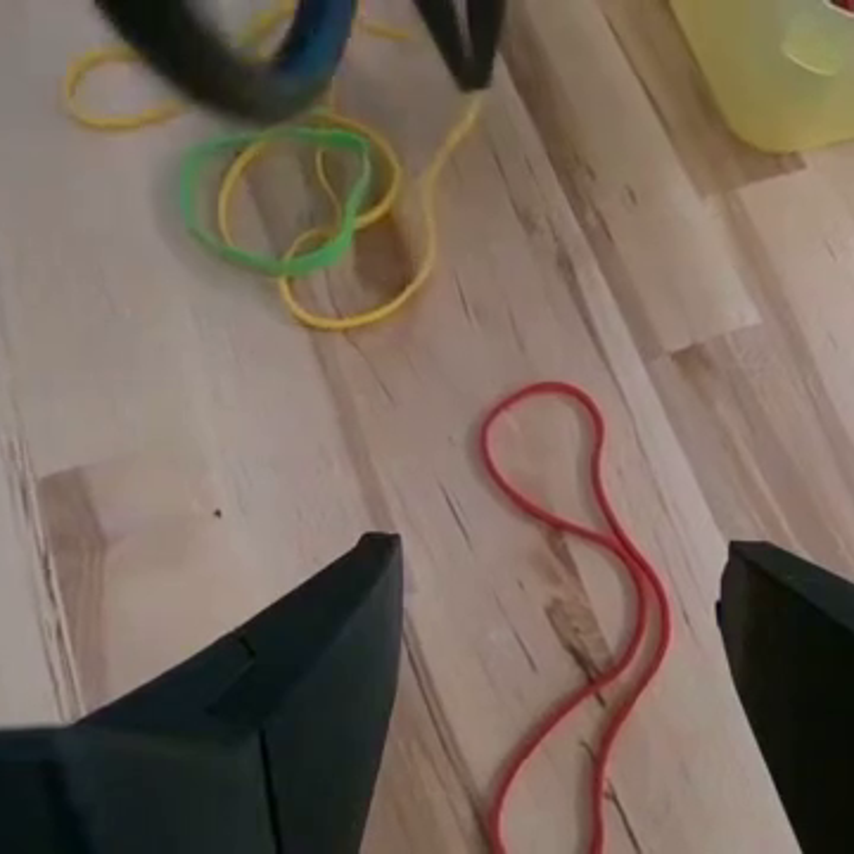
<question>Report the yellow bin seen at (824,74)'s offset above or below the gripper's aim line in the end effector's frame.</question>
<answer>up 2.9 inches</answer>
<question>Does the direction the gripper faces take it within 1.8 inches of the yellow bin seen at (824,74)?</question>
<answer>no</answer>
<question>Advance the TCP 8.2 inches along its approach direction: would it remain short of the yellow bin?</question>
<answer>no</answer>
